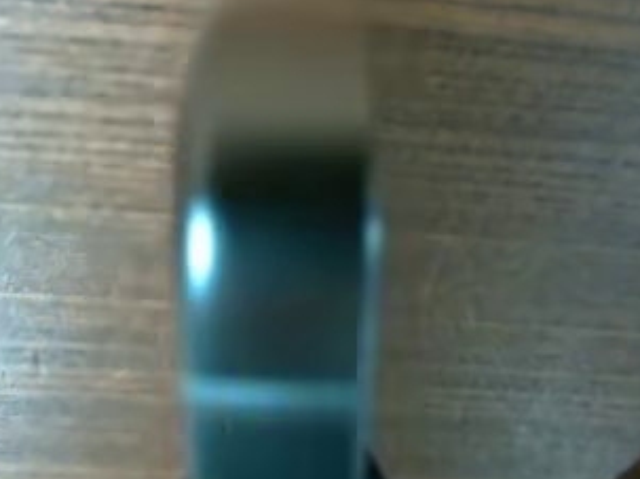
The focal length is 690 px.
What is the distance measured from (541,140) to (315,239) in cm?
6.1

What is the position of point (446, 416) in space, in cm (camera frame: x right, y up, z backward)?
(2.1, -3.0, -11.9)

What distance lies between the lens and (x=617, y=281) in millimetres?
109

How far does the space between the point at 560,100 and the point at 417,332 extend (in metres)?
0.04

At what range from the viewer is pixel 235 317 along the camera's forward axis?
0.05 meters

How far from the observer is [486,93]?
9.5 centimetres

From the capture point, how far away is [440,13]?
0.294 feet

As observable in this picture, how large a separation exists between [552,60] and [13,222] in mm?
79

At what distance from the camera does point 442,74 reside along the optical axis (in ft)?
0.30

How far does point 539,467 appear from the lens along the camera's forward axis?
0.411 feet

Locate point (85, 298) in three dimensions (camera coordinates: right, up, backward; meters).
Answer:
(-0.036, -0.009, -0.104)

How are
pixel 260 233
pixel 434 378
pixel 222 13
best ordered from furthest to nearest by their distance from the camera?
pixel 434 378, pixel 222 13, pixel 260 233

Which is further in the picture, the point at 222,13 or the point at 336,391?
the point at 222,13

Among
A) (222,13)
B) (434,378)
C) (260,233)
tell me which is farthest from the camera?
(434,378)

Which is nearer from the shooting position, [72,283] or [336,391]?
[336,391]

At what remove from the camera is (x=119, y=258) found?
0.10m

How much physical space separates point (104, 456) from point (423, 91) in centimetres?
8.0

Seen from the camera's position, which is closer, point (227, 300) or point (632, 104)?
point (227, 300)

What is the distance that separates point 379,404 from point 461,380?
0.01 m

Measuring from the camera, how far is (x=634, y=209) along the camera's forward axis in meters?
0.10

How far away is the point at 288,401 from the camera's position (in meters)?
0.05

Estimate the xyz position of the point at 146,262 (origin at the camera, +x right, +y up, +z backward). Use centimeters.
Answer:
(-2.6, -0.3, -10.2)

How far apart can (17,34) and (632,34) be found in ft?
0.27
